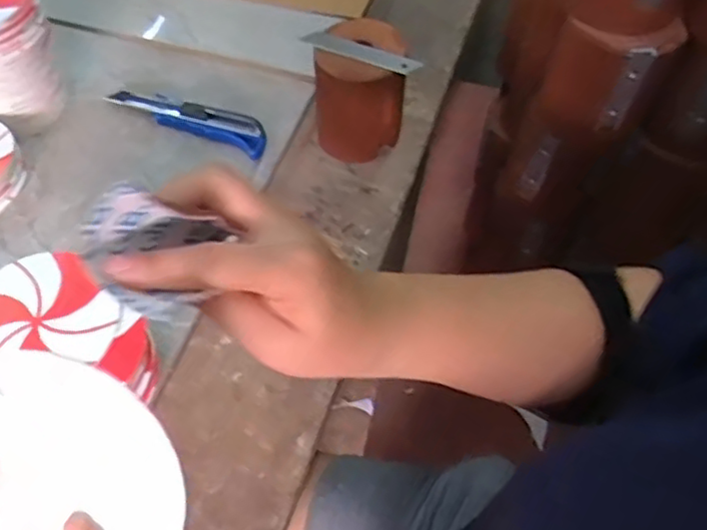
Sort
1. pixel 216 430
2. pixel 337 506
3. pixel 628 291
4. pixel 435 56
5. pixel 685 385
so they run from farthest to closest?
1. pixel 435 56
2. pixel 337 506
3. pixel 216 430
4. pixel 628 291
5. pixel 685 385

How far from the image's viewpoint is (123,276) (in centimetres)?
23.9

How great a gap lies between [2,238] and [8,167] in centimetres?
6.1

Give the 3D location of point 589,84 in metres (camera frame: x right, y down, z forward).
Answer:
(0.167, -0.131, 0.494)

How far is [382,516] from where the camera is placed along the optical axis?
0.527 m

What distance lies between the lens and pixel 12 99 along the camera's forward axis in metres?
0.547

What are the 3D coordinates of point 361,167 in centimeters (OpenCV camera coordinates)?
(0.6, -8.9, 59.9)

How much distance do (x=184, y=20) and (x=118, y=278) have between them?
52.6 centimetres

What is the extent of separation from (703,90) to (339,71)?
259 millimetres

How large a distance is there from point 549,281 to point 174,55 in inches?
17.82

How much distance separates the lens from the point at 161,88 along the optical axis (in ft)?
2.033

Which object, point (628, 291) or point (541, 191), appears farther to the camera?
point (541, 191)

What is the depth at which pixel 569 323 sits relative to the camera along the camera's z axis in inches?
13.78

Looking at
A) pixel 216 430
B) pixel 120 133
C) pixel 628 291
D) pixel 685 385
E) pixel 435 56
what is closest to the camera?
pixel 685 385

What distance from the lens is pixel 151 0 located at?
0.693 metres

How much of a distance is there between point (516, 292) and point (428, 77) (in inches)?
14.39

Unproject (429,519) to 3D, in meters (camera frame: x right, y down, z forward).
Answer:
(0.052, 0.183, 0.513)

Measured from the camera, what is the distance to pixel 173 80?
0.630 m

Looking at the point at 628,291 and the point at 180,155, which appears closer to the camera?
the point at 628,291

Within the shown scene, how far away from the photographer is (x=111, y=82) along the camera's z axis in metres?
0.628

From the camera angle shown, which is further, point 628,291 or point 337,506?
point 337,506

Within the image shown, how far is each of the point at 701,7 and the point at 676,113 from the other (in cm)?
8.7

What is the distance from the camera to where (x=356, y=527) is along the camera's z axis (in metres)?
0.520
